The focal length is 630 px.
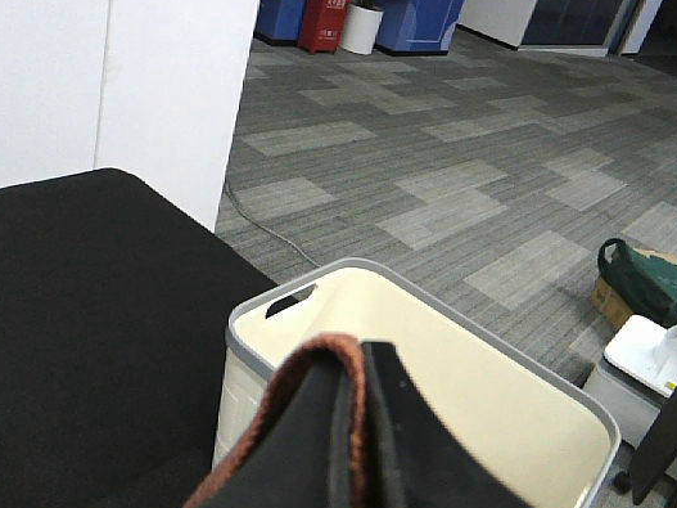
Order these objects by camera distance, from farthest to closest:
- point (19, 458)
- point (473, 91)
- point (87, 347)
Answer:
point (473, 91)
point (87, 347)
point (19, 458)

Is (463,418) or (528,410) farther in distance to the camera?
(463,418)

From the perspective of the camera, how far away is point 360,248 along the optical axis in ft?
8.720

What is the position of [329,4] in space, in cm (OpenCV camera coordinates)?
(-7.3, -202.4, 507.3)

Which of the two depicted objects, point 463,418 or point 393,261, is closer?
point 463,418

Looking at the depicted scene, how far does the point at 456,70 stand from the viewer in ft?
19.244

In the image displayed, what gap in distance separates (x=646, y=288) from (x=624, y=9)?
6166mm

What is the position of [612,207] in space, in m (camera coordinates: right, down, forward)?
(1.641, -0.278, 3.781)

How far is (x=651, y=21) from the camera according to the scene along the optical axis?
7.203 meters

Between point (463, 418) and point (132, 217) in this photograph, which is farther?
point (132, 217)

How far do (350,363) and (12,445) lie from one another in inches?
27.80

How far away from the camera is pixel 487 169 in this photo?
3.836 metres

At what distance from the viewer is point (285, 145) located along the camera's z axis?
3410 mm

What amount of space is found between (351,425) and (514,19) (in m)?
7.536

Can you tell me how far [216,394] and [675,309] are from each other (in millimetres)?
1996

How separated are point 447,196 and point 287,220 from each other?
40.86 inches

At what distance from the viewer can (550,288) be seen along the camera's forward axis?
2.759m

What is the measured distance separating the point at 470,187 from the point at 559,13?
444.4cm

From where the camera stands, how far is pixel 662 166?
15.628ft

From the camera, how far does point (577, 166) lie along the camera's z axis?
4.289 m

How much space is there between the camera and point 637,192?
4122 mm

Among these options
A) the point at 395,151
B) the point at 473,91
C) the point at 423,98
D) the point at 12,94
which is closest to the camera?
the point at 12,94

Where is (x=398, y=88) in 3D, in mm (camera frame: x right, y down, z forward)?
(475, -1304, 4921)
